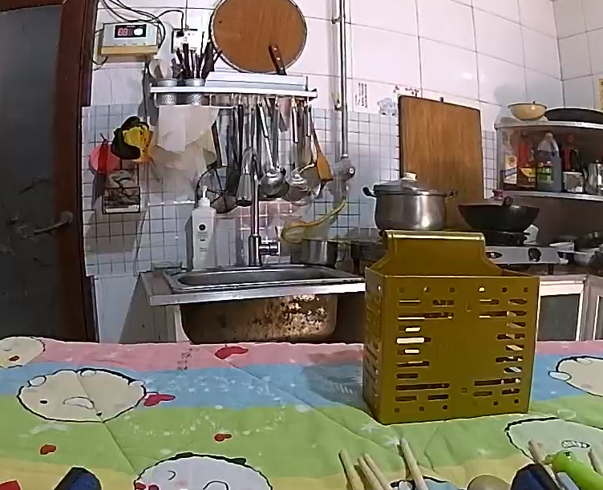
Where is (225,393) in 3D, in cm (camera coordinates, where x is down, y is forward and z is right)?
(14.3, 46.4, -7.4)

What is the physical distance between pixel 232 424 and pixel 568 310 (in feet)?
5.332

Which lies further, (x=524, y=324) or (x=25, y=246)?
(x=25, y=246)

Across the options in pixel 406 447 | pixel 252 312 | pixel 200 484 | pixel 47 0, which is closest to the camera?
pixel 200 484

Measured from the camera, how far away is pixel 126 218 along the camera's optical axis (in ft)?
5.426

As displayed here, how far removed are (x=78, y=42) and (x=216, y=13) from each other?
20.26 inches

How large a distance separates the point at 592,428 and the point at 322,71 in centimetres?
174.3

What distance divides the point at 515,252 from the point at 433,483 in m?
1.481

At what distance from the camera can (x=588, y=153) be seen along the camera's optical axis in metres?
2.059

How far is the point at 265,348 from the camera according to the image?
0.605 meters

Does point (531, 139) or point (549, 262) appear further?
point (531, 139)

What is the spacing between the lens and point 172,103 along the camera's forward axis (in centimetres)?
160.0

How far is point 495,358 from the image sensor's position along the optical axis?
16.30 inches

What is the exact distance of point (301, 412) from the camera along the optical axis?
0.421 meters

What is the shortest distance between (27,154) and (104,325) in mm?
680

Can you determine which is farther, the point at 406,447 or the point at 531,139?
the point at 531,139

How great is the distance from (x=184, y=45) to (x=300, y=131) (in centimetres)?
53.1

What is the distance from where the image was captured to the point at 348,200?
6.205ft

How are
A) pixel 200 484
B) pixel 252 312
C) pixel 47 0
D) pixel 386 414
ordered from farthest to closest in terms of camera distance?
pixel 47 0, pixel 252 312, pixel 386 414, pixel 200 484

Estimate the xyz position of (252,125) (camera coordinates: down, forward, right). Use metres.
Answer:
(-0.426, 1.717, -0.172)

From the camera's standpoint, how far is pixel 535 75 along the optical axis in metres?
2.299

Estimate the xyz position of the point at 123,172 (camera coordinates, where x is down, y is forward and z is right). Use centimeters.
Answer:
(-24.9, 152.0, -56.6)

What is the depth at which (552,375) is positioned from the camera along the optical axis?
49.7cm
